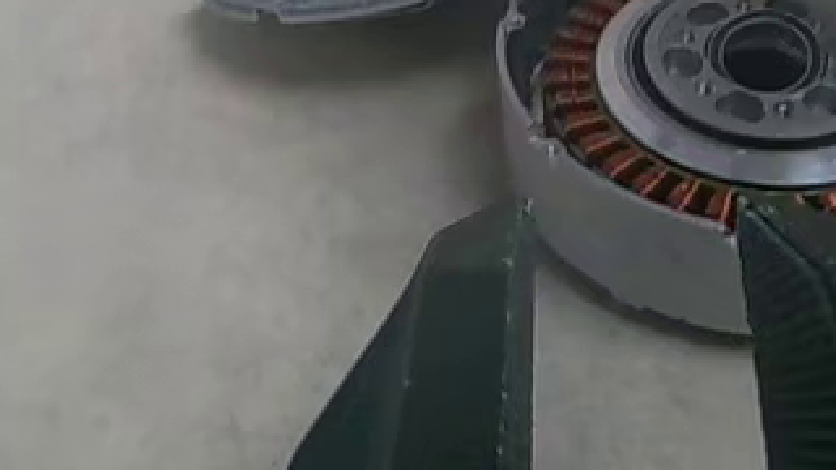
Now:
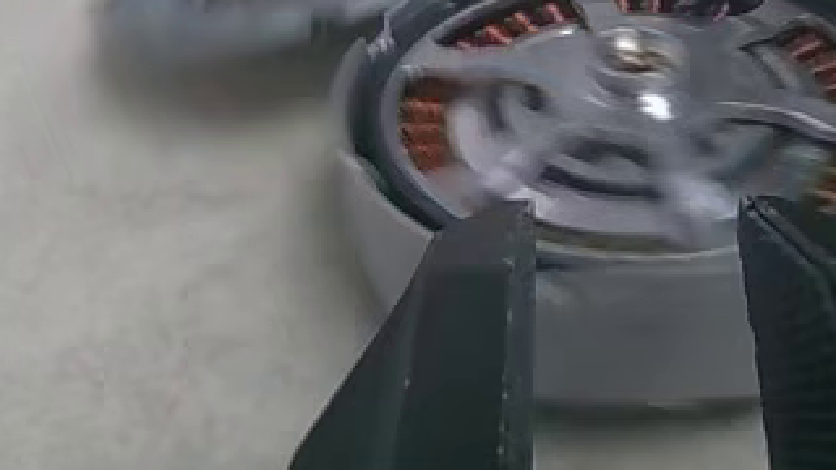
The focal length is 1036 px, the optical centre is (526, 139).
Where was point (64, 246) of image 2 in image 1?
[190, 184]
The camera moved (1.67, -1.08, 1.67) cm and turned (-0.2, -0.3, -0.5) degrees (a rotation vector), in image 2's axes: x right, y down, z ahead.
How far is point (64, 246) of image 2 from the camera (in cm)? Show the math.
Same point in image 1: (190, 184)
Lens distortion: small
Without the rotation = (190, 184) rotated by (0.2, 0.3, 0.5) degrees = (196, 177)
Disparity in x = 196 − 64 = 132 px
Pixels from centre = 196 − 526 = -330 px
Depth = (focal length × move right − pixels from centre × move ahead) ÷ disparity = (1036 × 1.67 − (-330) × 1.67) ÷ 132 = (1730.12 − (-551.1)) ÷ 132 = 2281.22 ÷ 132 = 17.3 cm
